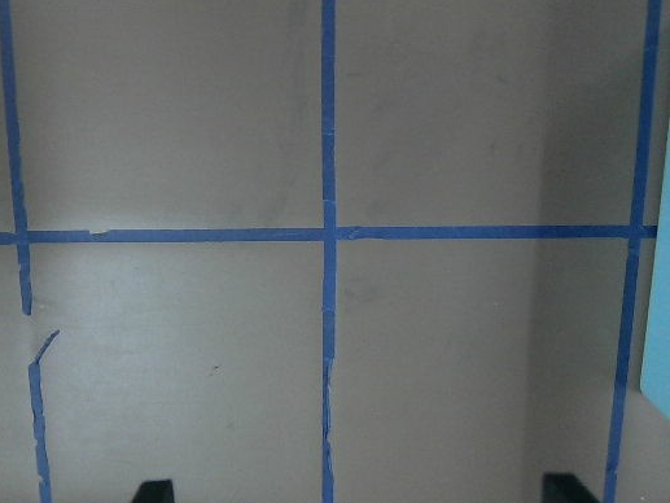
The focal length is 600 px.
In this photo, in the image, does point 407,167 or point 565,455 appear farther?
point 565,455

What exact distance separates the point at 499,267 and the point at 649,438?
19.9cm

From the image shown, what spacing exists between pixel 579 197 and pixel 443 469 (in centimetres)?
25.1

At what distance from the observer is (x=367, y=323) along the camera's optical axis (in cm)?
48.8

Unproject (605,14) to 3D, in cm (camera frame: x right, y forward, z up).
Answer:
(20.0, 45.3, 17.5)

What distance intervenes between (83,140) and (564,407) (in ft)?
1.46

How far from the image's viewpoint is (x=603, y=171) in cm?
47.2

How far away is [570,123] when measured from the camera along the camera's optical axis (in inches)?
18.33

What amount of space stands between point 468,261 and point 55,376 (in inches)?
13.97

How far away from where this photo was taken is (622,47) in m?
0.46

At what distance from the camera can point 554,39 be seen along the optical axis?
17.92 inches

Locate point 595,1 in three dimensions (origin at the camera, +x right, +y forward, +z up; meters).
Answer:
(0.192, 0.451, 0.184)

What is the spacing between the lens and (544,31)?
0.45 meters

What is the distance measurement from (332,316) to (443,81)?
20.3 centimetres

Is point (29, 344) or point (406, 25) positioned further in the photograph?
point (29, 344)

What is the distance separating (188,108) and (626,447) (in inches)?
17.93

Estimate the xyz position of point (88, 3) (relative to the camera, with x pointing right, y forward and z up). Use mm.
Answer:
(-184, 446, 185)

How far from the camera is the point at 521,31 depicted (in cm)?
45.4

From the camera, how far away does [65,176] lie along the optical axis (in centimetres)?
46.6

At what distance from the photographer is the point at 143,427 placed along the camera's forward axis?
50.0 centimetres
